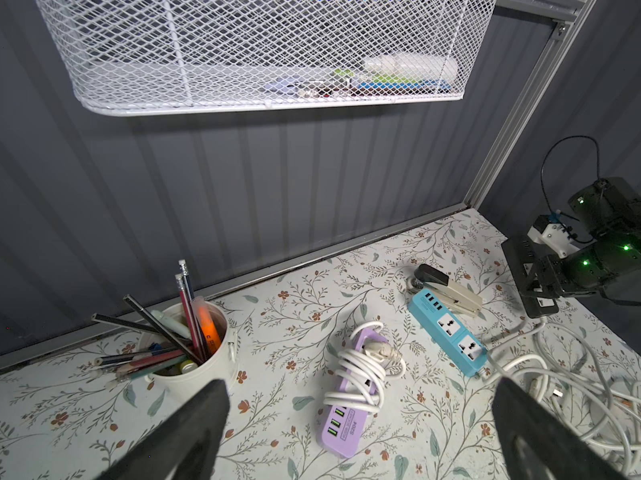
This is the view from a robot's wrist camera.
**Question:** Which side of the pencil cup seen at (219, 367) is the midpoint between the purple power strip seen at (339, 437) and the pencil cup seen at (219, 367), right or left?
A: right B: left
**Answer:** A

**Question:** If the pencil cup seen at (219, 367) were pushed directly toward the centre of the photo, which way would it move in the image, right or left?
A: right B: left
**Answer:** A

